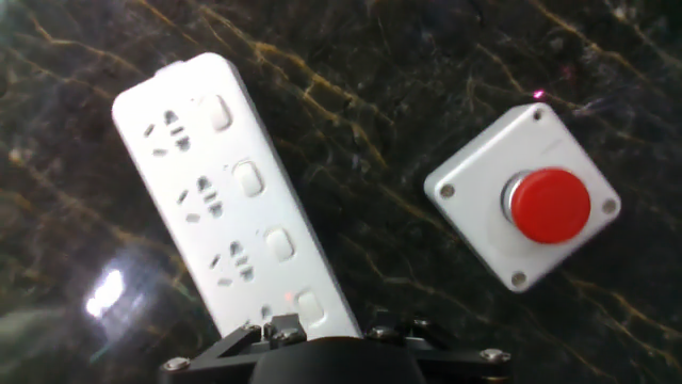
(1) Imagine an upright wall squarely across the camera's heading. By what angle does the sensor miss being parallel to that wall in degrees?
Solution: 85
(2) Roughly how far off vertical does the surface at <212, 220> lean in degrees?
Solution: 89
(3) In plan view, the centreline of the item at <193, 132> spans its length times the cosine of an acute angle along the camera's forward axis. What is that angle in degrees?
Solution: 25
